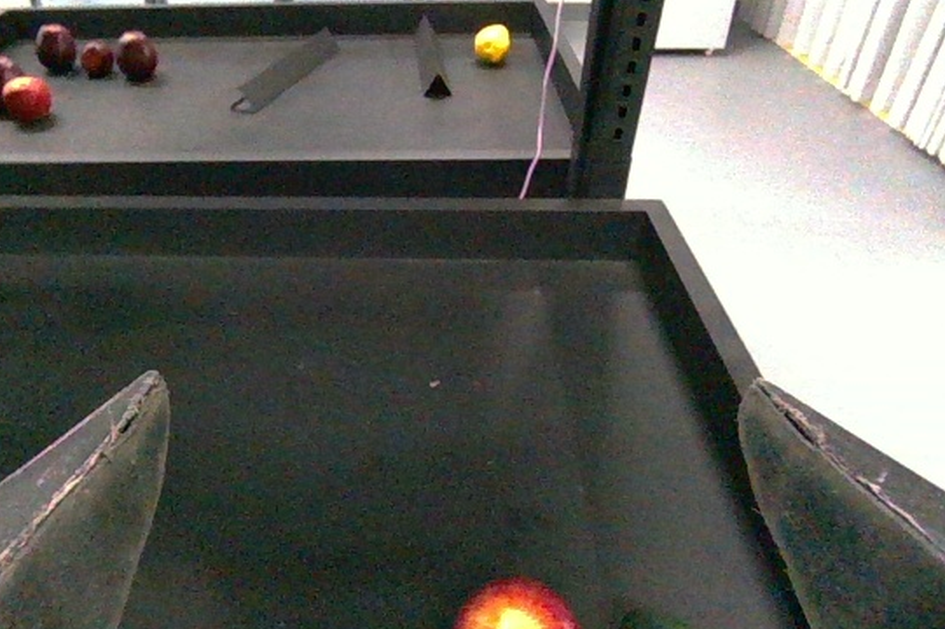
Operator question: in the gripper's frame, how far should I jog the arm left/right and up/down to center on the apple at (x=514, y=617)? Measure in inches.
The alignment correction needed for the apple at (x=514, y=617) in the gripper's frame is 2.4 inches to the right and 12.7 inches down.
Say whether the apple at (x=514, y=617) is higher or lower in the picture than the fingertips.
In the picture, the apple at (x=514, y=617) appears lower than the fingertips.
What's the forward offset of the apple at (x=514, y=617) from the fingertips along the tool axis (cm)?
About 16.7 centimeters.
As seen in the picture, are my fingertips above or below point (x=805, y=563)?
The fingertips appear above point (x=805, y=563) in the picture.
